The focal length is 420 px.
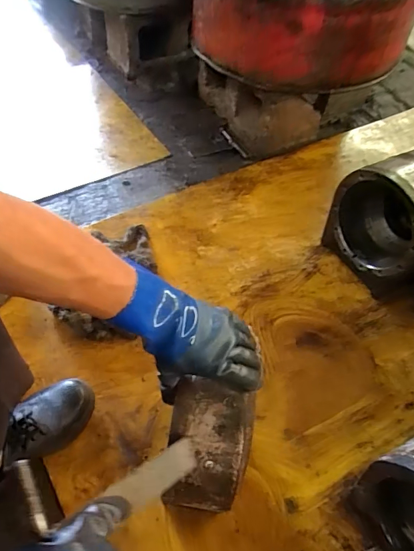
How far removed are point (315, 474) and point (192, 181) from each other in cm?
73.7

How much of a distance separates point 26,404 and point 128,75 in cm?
102.2

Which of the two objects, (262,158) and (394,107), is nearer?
(262,158)

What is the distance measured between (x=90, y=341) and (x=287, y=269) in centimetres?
45.2

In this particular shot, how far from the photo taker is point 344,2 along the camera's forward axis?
2.966 ft

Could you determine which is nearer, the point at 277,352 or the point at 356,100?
the point at 277,352

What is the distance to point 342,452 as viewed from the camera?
70.4 centimetres

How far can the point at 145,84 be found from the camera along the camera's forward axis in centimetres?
128.8

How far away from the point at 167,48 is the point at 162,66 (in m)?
0.14

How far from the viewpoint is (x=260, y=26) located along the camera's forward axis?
95.2cm

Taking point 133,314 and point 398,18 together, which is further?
point 398,18

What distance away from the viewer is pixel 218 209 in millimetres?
1032

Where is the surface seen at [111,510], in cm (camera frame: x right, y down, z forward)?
(-7.8, 19.3, 31.3)

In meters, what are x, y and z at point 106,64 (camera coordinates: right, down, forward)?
(-0.304, -0.613, 1.300)

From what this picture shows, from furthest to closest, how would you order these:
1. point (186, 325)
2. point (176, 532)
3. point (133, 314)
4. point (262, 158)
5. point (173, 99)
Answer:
point (173, 99) > point (262, 158) > point (176, 532) > point (186, 325) > point (133, 314)

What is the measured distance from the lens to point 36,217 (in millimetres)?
323

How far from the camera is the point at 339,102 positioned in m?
1.27

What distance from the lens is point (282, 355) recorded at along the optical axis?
2.696 ft

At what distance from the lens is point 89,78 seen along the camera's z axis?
1.28 metres

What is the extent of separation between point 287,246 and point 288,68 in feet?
1.30

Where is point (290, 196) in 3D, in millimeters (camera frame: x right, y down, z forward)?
(200, -186, 1087)

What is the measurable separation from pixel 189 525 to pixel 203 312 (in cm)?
35.8

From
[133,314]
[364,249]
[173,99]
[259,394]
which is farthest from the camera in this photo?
[173,99]
